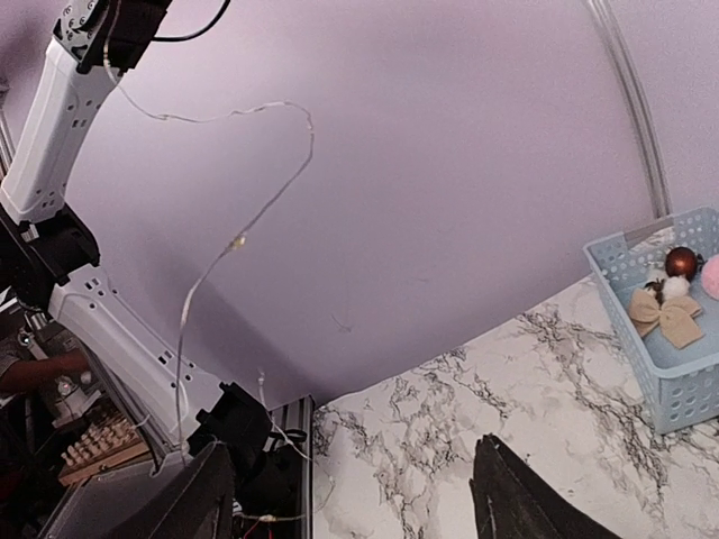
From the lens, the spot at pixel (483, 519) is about 3 in away.
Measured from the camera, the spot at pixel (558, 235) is 23 in away.
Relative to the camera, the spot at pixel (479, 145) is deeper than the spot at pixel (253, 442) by 8 in.
